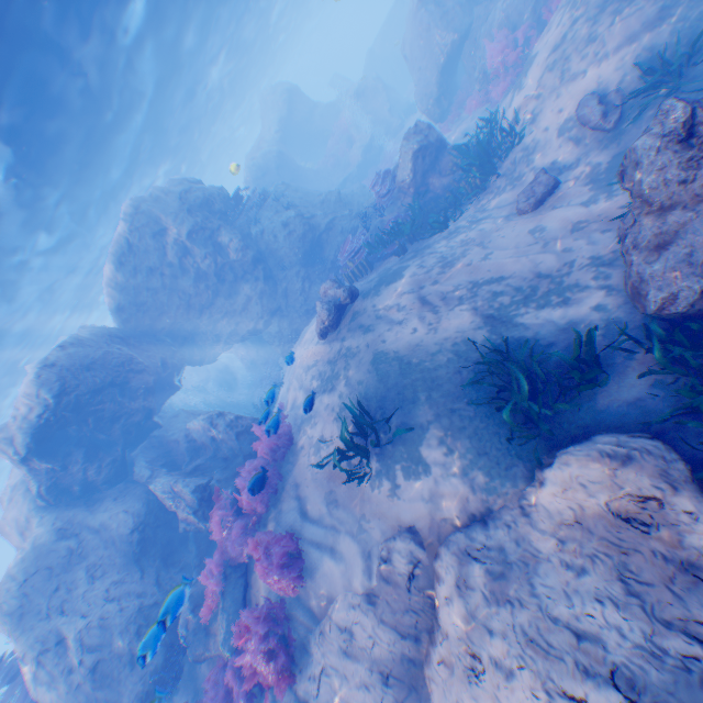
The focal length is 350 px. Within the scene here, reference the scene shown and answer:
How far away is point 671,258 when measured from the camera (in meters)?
4.68

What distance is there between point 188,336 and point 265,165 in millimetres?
15244

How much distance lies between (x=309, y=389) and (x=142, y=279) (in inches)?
360

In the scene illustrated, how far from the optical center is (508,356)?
6195 mm

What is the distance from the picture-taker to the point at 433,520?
6.07m

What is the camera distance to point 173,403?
75.4 feet

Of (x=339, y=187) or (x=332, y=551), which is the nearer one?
(x=332, y=551)

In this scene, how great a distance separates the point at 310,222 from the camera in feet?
53.4

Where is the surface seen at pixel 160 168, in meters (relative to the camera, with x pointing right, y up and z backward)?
(-13.48, 12.93, -24.86)

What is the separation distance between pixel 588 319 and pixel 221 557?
9.33 m

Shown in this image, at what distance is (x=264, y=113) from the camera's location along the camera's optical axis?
100.0 feet

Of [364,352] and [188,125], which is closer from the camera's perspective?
[364,352]

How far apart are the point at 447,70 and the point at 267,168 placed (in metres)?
13.2

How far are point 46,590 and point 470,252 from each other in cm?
1396

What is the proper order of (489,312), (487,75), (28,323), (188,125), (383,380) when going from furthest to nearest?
(188,125) → (28,323) → (487,75) → (383,380) → (489,312)

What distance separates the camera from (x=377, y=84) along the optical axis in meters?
27.4

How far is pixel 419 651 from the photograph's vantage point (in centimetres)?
570

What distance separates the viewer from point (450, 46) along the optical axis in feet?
54.7

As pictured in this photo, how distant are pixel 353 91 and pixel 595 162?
2563 cm

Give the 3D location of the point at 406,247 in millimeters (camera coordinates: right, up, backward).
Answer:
(2047, 3830, -12969)

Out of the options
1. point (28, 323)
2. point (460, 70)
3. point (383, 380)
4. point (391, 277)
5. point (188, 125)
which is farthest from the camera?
point (188, 125)

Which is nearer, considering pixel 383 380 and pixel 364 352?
pixel 383 380

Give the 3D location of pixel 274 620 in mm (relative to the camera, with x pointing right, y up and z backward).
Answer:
(-1511, -5241, -6859)
